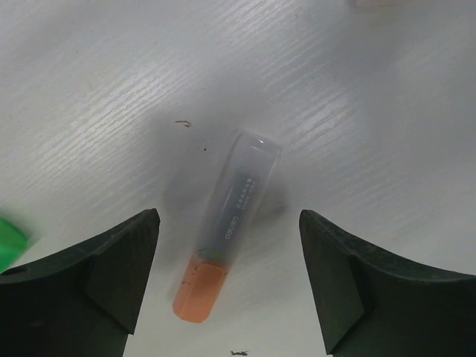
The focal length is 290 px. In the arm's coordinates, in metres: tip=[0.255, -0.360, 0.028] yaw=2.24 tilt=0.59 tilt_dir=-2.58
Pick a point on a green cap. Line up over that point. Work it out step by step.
Green cap: pixel (13, 241)
Spot straight below the gripper: (228, 207)
Error right in the image: about -0.112 m
Error up in the image: about -0.013 m
Image right, in the arm's axes = (cos(yaw), sin(yaw)) = (cos(2.24), sin(2.24)) = (-0.620, 0.784)
Image up, in the arm's axes = (-sin(yaw), cos(yaw)) = (-0.784, -0.620)
Move = error right * image right + error up * image up = -0.112 * (-0.620, 0.784) + (-0.013) * (-0.784, -0.620) = (0.080, -0.080) m
Goal = tip + move = (0.255, -0.360) + (0.080, -0.080) = (0.335, -0.440) m
Length of the move = sqrt(0.080^2 + (-0.080)^2) = 0.113 m
Lined up already (within 0.02 m)? 0.113 >= 0.02, so no
